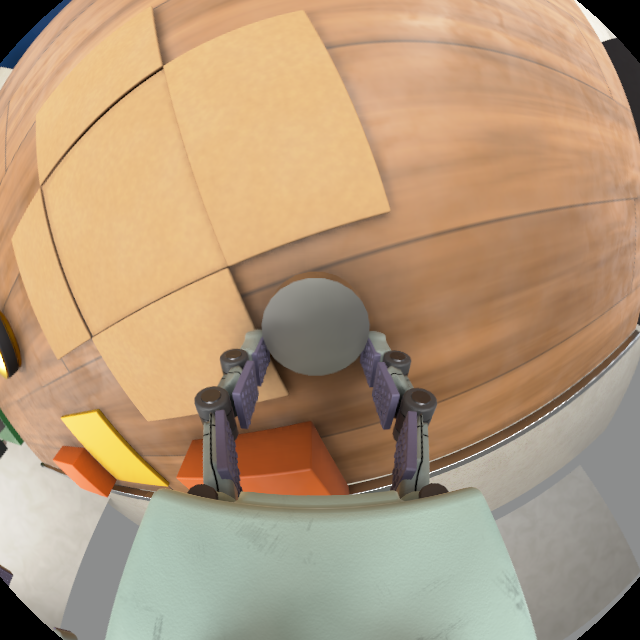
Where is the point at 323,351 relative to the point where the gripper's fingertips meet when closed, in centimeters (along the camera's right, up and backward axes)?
(0.5, 0.5, -0.2)

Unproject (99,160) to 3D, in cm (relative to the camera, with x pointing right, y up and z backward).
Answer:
(-16.1, 11.6, -10.1)

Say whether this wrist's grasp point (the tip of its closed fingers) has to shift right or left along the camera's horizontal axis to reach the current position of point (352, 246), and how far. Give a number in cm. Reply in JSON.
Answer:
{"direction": "right", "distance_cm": 2.2}

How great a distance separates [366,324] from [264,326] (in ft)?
0.184

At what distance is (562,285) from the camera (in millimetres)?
148

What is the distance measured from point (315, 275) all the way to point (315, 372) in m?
0.058

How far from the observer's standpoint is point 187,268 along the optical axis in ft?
0.455

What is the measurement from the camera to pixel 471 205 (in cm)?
12.7

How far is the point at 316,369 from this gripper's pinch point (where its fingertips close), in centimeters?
1.0

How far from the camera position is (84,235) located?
12.2cm

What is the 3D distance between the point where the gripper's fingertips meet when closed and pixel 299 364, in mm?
12

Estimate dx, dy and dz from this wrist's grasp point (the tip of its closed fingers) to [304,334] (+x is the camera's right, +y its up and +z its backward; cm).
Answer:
(-0.6, 1.5, 0.2)

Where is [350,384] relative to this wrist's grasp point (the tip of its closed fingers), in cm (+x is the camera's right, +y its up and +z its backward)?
(2.5, -2.5, -4.1)

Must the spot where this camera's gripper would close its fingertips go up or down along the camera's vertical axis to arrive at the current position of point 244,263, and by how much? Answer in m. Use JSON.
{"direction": "up", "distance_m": 0.057}

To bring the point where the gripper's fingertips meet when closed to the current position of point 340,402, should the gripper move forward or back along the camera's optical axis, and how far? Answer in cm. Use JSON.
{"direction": "forward", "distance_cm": 4.8}

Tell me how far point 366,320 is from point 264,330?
0.056m

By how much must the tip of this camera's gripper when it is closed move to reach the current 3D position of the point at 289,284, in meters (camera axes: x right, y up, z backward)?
(-0.013, 0.041, 0.013)

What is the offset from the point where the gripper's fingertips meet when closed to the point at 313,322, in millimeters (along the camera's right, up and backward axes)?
(-1, 22, 5)

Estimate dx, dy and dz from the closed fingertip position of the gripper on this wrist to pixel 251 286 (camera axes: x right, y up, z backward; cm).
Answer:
(-4.0, 4.4, -1.0)

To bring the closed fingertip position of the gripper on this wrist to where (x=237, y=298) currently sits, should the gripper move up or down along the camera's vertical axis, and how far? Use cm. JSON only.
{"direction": "up", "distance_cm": 3.6}
